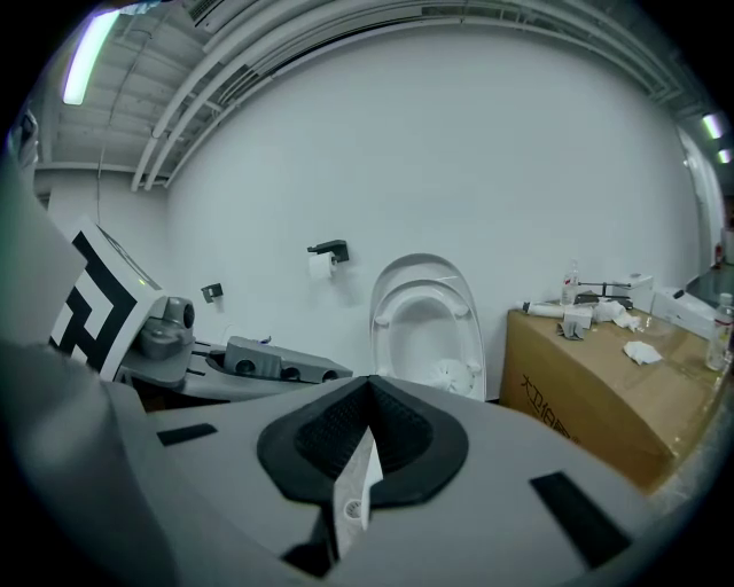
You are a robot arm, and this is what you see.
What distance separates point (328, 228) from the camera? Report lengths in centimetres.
85.1
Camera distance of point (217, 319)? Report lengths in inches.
49.7
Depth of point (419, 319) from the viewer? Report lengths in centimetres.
59.2
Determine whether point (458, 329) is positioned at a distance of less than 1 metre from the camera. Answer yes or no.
yes
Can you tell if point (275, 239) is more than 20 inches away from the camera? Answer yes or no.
yes
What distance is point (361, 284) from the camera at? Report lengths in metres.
0.868
